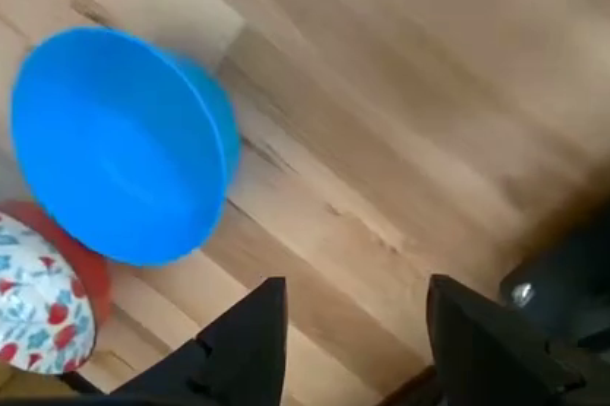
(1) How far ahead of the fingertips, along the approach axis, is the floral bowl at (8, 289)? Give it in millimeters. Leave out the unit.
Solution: 136
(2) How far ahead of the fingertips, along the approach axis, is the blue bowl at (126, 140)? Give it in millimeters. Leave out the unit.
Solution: 176
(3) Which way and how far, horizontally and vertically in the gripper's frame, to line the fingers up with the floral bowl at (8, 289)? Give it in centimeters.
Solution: left: 18.4, down: 7.7
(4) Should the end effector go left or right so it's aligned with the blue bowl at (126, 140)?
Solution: left
